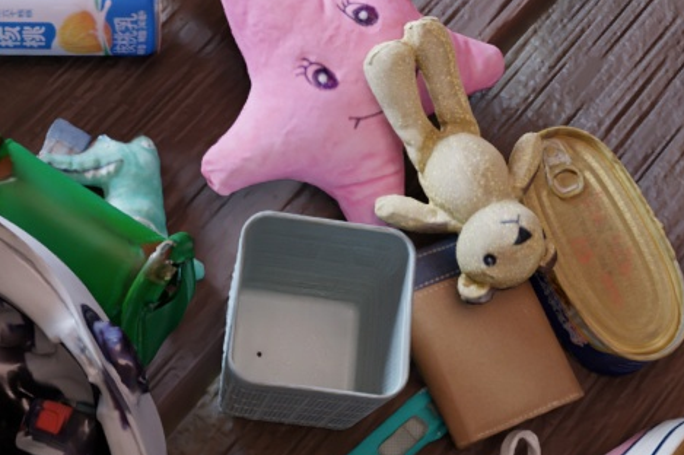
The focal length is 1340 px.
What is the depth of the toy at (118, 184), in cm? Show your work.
Edge pixels: (40, 151), (168, 234)
Physical size ≈ 8.6 cm
Size in the image = √((168 - 40)² + (234 - 151)²) = 153 px
Depth = focal length · physical size / size in the image = 1340 · 8.6 / 153 = 75.3 cm
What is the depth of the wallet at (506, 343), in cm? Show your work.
Edge pixels: (431, 243), (521, 424)
Physical size ≈ 11.6 cm
Size in the image = √((521 - 431)² + (424 - 243)²) = 202 px
Depth = focal length · physical size / size in the image = 1340 · 11.6 / 202 = 77.0 cm
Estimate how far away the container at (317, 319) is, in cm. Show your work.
Edge pixels: (318, 217), (318, 428)
Physical size ≈ 11.2 cm
Size in the image = 428 - 217 = 211 px
Depth = focal length · physical size / size in the image = 1340 · 11.2 / 211 = 71.1 cm
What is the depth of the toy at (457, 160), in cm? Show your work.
Edge pixels: (366, 57), (548, 266)
Physical size ≈ 15.1 cm
Size in the image = √((548 - 366)² + (266 - 57)²) = 277 px
Depth = focal length · physical size / size in the image = 1340 · 15.1 / 277 = 73.0 cm
